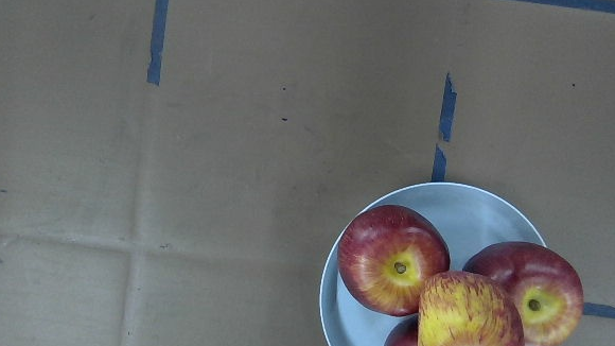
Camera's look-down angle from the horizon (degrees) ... 89
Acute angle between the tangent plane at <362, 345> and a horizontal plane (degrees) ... 8
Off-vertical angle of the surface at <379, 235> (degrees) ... 59
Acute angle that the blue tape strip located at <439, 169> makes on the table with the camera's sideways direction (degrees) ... 82
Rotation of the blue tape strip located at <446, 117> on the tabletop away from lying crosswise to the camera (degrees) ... 83
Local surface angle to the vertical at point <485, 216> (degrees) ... 67
